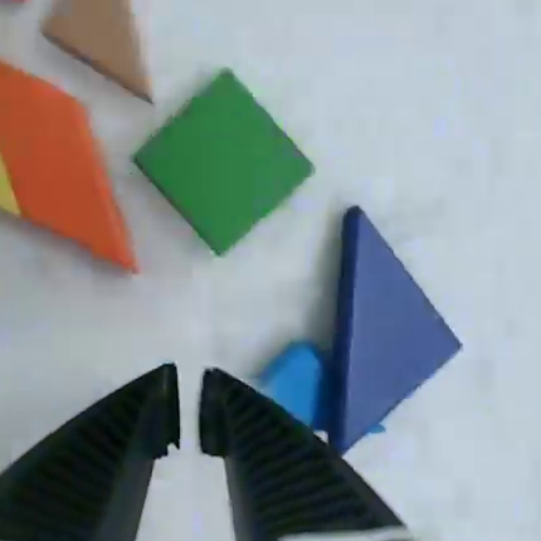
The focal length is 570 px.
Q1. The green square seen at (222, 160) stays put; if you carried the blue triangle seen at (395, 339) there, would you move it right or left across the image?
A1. Left

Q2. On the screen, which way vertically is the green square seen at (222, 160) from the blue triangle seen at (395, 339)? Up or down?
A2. Up

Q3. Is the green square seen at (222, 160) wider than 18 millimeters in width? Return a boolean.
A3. True

